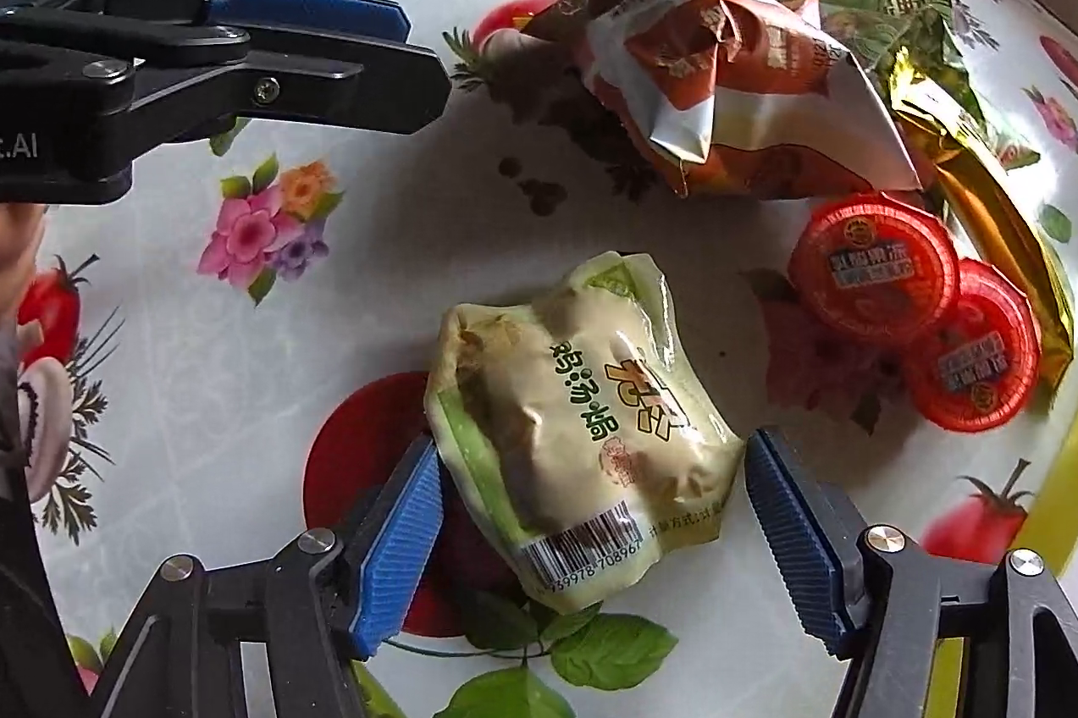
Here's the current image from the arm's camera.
Please work out how wide the pale packet at (575, 417) is. Answer in millimetres. 61
